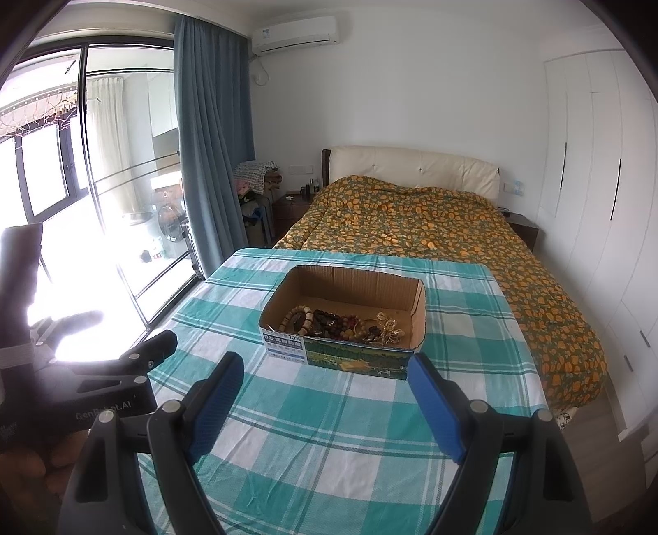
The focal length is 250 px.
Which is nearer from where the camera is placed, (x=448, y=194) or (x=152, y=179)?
(x=448, y=194)

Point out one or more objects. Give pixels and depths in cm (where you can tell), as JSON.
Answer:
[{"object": "blue curtain", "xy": [210, 136], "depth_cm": 152.9}, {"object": "white wardrobe", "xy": [596, 185]}, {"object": "bed", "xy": [411, 222], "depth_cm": 176.0}]

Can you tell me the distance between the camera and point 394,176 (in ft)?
6.789

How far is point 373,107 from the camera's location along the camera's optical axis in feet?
6.317

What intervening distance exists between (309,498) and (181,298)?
6.895 ft

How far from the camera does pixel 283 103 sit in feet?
6.823

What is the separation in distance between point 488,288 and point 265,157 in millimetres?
2566

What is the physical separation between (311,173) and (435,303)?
88.74 inches

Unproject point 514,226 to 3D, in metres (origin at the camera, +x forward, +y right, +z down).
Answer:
(1.861, 1.811, -0.559)

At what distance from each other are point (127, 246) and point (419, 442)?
311.8 centimetres

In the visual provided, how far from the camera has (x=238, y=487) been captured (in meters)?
0.262

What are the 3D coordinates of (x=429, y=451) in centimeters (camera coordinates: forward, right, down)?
(29.7, 16.0, 25.1)

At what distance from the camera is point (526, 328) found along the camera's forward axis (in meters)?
0.812

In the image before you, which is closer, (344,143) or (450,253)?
(450,253)

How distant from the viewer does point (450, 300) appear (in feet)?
1.928

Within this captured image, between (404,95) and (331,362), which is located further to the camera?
(404,95)

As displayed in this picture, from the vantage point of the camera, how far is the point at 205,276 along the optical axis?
1938 mm

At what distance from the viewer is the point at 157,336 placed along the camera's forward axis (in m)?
0.144
